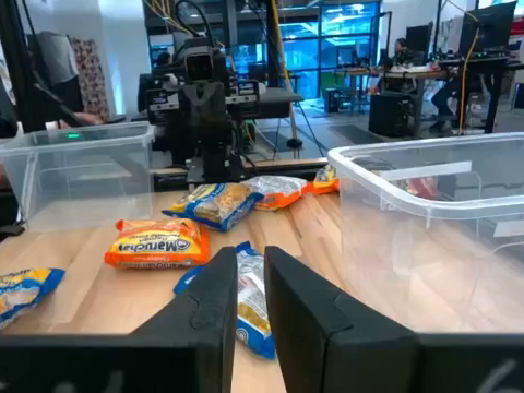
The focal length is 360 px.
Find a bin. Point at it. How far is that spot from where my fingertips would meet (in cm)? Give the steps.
Where the fingertips would meet: pixel (253, 258), depth ≈ 10.9 cm
Bin: pixel (78, 169), depth ≈ 52.9 cm
Forward = object depth − fingertip depth = 52.9 − 10.9 = 42.0 cm
Right of the fingertips ≈ -22.2 cm
Down from the fingertips ≈ -6.1 cm
Total distance = √(forward² + right² + down²) = √(42.0² + (-22.2)² + (-6.1)²) = 47.9 cm
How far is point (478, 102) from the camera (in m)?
4.305
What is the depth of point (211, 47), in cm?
56.9
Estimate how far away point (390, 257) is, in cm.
30.1
